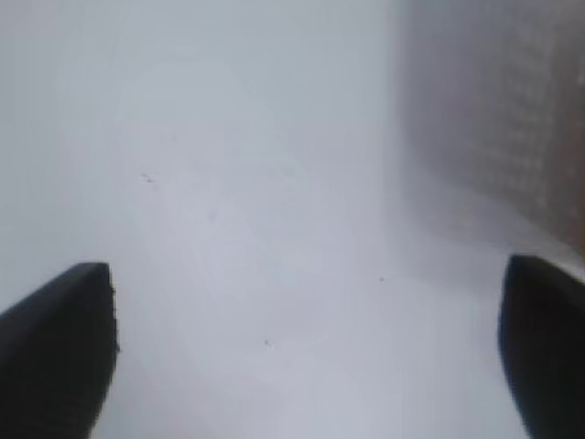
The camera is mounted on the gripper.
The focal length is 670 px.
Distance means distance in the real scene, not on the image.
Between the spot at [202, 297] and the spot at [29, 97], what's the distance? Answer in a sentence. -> The distance separating the spot at [202, 297] and the spot at [29, 97] is roughly 11.7 cm.
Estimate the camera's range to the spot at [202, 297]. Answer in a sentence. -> The spot at [202, 297] is at a depth of 32.1 cm.
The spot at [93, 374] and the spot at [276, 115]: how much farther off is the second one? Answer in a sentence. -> Measured from the camera, the spot at [276, 115] sits behind the spot at [93, 374] by 17.7 cm.
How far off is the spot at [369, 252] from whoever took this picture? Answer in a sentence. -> In this image, the depth of the spot at [369, 252] is roughly 31.7 cm.
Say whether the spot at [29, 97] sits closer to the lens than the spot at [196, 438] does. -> yes
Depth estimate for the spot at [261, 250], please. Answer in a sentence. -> The range from the camera to the spot at [261, 250] is 31.5 cm.
